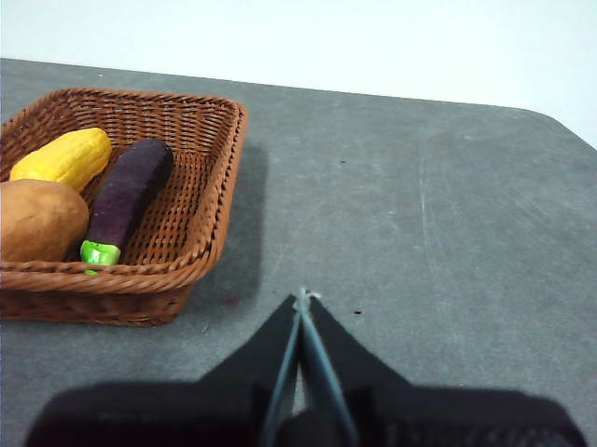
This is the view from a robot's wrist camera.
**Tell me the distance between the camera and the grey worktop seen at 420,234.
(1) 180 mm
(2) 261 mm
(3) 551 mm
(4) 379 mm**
(4)

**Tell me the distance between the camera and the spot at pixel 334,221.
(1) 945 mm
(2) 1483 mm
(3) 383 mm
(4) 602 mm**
(3)

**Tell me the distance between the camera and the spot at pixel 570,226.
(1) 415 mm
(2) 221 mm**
(1)

